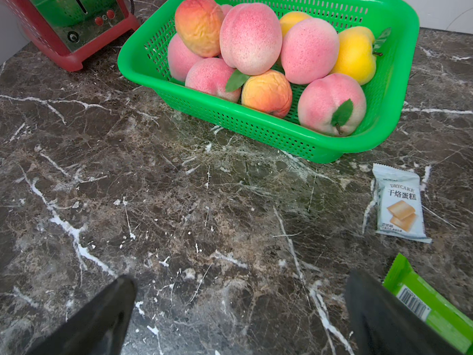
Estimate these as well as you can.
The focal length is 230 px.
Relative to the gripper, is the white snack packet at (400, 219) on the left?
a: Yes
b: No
b
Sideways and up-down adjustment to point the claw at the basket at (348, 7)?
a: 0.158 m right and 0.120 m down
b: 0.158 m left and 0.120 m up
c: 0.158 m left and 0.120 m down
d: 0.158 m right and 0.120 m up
d
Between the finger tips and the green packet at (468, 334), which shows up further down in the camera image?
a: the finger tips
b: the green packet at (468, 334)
b
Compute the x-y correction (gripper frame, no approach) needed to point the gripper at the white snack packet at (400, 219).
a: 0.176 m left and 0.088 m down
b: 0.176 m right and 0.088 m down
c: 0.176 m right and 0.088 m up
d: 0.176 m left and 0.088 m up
b
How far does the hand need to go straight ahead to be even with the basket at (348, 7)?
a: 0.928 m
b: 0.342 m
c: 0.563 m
b
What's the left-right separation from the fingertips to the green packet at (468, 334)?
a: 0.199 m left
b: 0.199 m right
b
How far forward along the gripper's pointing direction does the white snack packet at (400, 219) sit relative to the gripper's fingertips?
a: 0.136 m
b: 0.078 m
a
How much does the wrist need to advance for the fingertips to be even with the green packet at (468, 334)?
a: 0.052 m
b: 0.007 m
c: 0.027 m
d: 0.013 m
a
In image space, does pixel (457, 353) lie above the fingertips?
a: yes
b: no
b
